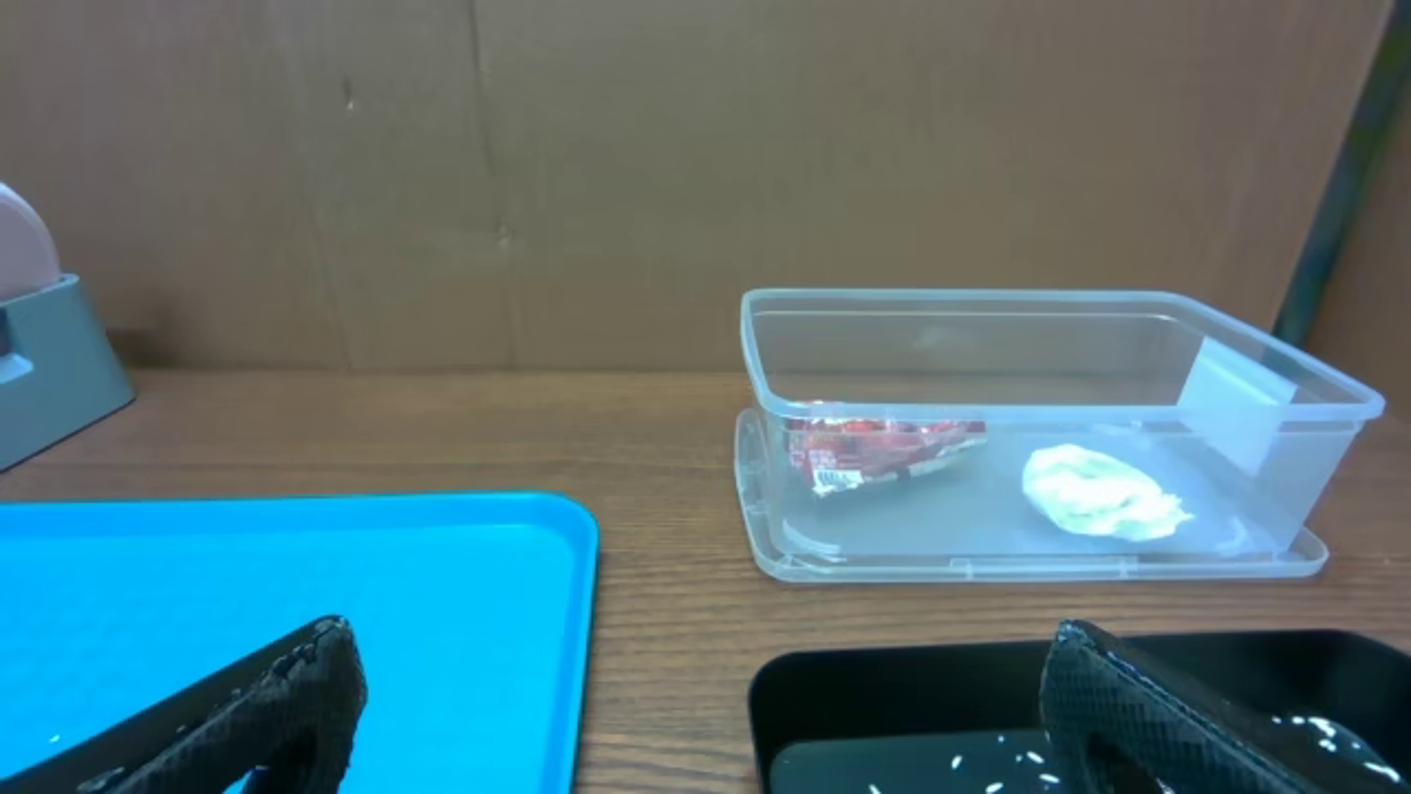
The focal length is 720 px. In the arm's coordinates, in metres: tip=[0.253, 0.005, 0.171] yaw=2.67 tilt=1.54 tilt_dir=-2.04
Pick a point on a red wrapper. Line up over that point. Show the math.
Red wrapper: pixel (885, 448)
Going straight down, the gripper lands: below the image
Offset right in the image ≈ 0.090 m
Offset up in the image ≈ 0.232 m
Image right, in the arm's axes = (cos(yaw), sin(yaw)) = (cos(2.67), sin(2.67)) = (-0.891, 0.454)
Image up, in the arm's axes = (-sin(yaw), cos(yaw)) = (-0.454, -0.891)
Move = offset right · image right + offset up · image up = 0.090 · (-0.891, 0.454) + 0.232 · (-0.454, -0.891) = (-0.186, -0.166) m
Goal = tip + move = (0.253, 0.005) + (-0.186, -0.166) = (0.067, -0.161) m
Length of the move = √((-0.186)² + (-0.166)²) = 0.249 m
Lined up before moving (within 0.02 m)? 0.249 ≥ 0.02, so no
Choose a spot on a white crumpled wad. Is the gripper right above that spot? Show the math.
White crumpled wad: pixel (1096, 490)
Going straight down, the gripper lands: below the image
Offset right in the image ≈ 0.207 m
Offset up in the image ≈ 0.243 m
Image right, in the arm's axes = (cos(yaw), sin(yaw)) = (cos(2.67), sin(2.67)) = (-0.891, 0.454)
Image up, in the arm's axes = (-sin(yaw), cos(yaw)) = (-0.454, -0.891)
Move = offset right · image right + offset up · image up = 0.207 · (-0.891, 0.454) + 0.243 · (-0.454, -0.891) = (-0.295, -0.123) m
Goal = tip + move = (0.253, 0.005) + (-0.295, -0.123) = (-0.042, -0.118) m
Length of the move = √((-0.295)² + (-0.123)²) = 0.320 m
Lined up (within 0.02 m)? 0.320 ≥ 0.02, so no
